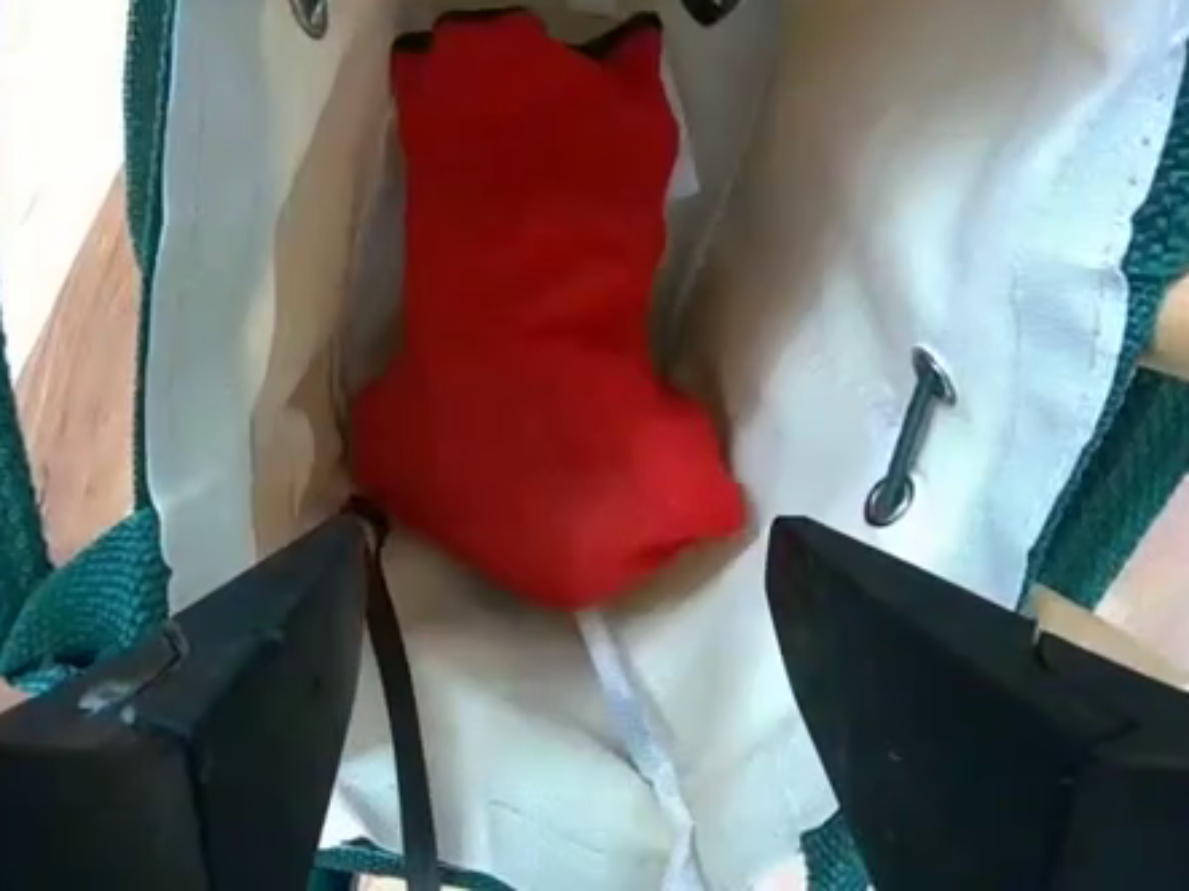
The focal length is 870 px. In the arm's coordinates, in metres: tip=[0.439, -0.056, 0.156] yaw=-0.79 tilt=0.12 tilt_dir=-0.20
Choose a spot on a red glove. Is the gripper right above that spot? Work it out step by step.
Red glove: pixel (538, 457)
Going straight down, the gripper lands at: (495, 395)
Gap right in the image ≈ 0.009 m
Gap up in the image ≈ -0.013 m
Image right, in the arm's axes = (cos(yaw), sin(yaw)) = (cos(-0.79), sin(-0.79)) = (0.704, -0.710)
Image up, in the arm's axes = (-sin(yaw), cos(yaw)) = (0.710, 0.704)
Move = gap right * image right + gap up * image up = 0.009 * (0.704, -0.710) + (-0.013) * (0.710, 0.704) = (-0.003, -0.016) m
New position = tip + move = (0.439, -0.056) + (-0.003, -0.016) = (0.436, -0.072) m
Distance to move = sqrt((-0.003)^2 + (-0.016)^2) = 0.016 m
Lined up (within 0.02 m)? 0.016 < 0.02, so yes
